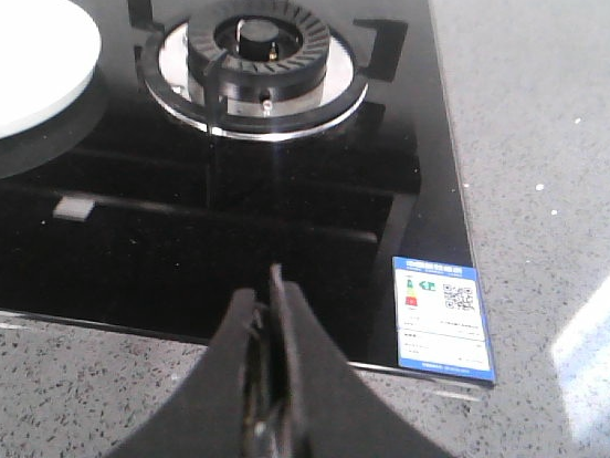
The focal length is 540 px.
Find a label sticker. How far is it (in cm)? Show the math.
Position in the image: (441, 324)
Edges: (396, 321), (484, 316)
Apparent span = √((484 - 396)² + (321 - 316)²) = 88 px
Real span ≈ 4.8 cm
Depth = focal length × real span / apparent span = 540 × 4.8 / 88 = 29.5 cm
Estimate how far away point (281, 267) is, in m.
0.304
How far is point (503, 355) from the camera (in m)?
0.283
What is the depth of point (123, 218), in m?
0.323
